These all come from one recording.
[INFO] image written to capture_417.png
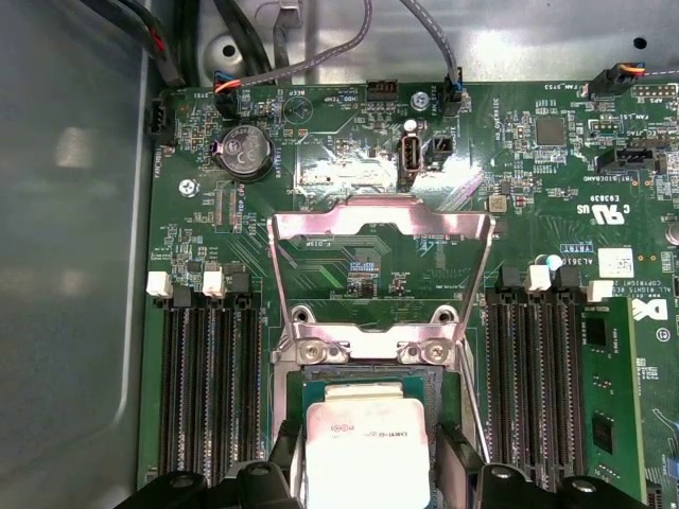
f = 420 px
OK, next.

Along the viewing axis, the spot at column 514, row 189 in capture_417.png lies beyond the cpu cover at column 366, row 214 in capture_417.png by 6 cm.
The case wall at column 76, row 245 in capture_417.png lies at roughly 13 cm from the camera.
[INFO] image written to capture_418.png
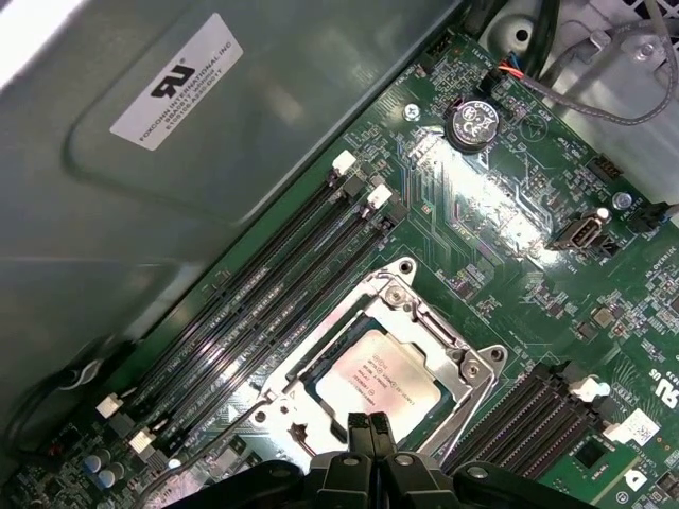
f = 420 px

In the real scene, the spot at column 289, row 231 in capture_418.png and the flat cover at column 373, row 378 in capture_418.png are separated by 7 cm, point to point.
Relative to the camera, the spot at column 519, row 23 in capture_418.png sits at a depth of 20 cm.
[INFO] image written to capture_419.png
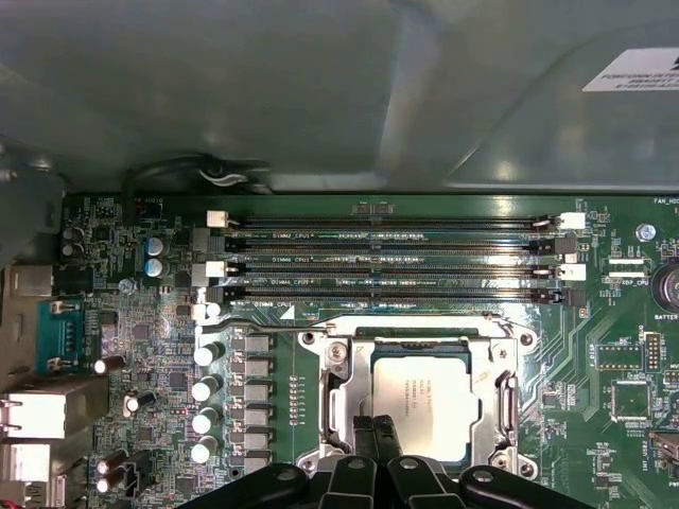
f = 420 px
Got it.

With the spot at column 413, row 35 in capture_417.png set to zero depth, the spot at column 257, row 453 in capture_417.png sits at -3 cm.
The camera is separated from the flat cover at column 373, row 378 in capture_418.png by 18 cm.
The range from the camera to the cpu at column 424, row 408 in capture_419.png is 17 cm.
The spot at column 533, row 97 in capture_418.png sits 19 cm from the camera.
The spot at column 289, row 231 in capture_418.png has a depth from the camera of 19 cm.
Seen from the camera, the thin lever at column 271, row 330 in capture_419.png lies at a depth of 18 cm.
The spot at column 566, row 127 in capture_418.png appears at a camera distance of 19 cm.
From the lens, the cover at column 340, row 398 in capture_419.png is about 17 cm away.
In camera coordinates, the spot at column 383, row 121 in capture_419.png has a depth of 11 cm.
